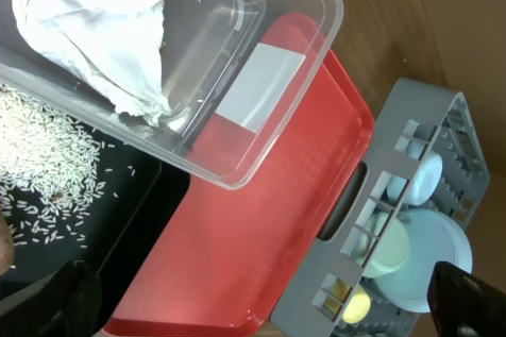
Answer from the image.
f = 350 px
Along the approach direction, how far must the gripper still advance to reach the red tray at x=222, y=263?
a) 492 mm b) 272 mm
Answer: b) 272 mm
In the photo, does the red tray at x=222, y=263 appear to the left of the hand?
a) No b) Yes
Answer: b) Yes
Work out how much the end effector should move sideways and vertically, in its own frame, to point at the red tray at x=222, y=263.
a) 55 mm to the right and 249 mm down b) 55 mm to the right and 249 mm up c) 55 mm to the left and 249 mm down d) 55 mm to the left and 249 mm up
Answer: c) 55 mm to the left and 249 mm down
